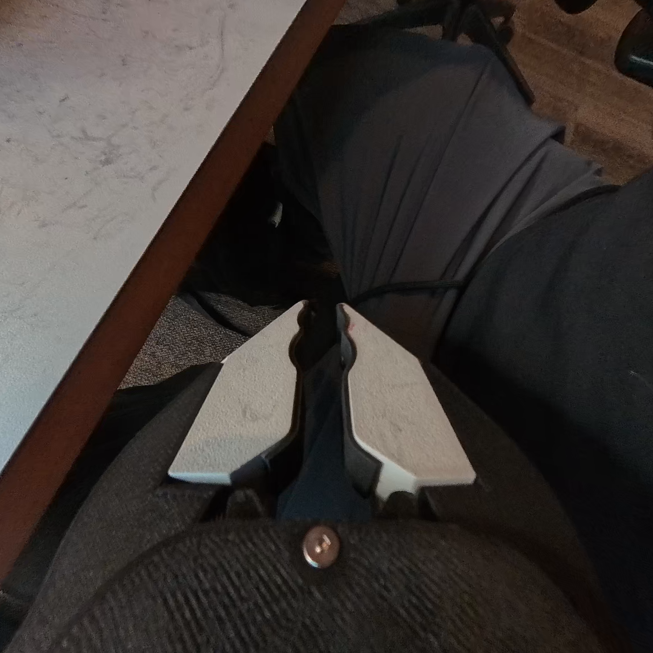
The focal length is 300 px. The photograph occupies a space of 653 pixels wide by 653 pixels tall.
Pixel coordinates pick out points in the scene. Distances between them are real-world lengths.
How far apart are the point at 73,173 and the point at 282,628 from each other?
0.145 metres

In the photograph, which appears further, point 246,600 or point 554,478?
point 554,478

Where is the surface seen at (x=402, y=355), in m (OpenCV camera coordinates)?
(0.025, 0.010, 0.100)

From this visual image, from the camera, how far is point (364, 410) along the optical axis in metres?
0.079

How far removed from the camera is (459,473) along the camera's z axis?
64 mm

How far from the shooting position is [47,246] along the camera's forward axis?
102mm

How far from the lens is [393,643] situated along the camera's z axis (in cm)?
3.9

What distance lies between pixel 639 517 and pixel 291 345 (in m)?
0.127

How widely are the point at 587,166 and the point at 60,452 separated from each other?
358 millimetres

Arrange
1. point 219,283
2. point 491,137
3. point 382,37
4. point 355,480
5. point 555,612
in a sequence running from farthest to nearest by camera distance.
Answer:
point 219,283, point 382,37, point 491,137, point 355,480, point 555,612

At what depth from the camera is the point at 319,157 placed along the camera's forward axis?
241 millimetres

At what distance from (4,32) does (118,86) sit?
0.157 ft

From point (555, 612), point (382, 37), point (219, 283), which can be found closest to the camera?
point (555, 612)

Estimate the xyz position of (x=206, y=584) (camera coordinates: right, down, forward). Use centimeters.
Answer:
(-1.8, 3.9, 4.4)

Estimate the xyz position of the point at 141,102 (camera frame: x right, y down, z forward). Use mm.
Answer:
(-72, -87, 121)

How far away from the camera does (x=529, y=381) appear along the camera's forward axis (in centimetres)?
13.6

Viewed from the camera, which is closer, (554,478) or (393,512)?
(393,512)

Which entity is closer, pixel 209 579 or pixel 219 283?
pixel 209 579

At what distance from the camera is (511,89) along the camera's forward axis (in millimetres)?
273

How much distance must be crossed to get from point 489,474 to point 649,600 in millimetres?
89

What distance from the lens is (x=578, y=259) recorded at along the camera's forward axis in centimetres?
14.6

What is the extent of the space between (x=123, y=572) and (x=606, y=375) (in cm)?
15.6

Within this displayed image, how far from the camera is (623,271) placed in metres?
0.129
